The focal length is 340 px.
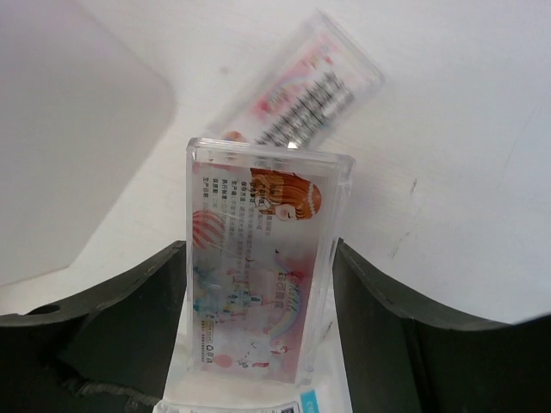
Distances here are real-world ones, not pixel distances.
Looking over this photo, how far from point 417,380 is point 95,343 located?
0.065 metres

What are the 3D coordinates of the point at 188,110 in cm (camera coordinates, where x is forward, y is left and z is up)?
(25.6, 6.6, 7.7)

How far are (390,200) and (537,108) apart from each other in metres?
0.102

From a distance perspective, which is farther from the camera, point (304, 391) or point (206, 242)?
point (304, 391)

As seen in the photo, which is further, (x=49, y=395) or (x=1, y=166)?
(x=1, y=166)

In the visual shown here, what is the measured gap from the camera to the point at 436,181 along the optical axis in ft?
0.723

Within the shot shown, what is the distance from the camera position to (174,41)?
254 mm

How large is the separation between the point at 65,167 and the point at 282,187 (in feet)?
0.542

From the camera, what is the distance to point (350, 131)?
9.05 inches

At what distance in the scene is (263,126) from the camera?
24.3 centimetres

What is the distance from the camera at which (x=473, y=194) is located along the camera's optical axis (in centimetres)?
21.6

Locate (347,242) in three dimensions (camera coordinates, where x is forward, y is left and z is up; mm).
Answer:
(232, -49, -21)

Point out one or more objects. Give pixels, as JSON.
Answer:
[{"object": "clear case", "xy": [259, 249]}]

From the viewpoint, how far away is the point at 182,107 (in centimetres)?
25.7

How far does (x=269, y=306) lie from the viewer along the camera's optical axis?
5.79 inches

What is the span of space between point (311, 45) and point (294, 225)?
158 millimetres

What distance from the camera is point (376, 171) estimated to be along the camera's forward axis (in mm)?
228

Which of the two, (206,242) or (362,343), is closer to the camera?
(362,343)
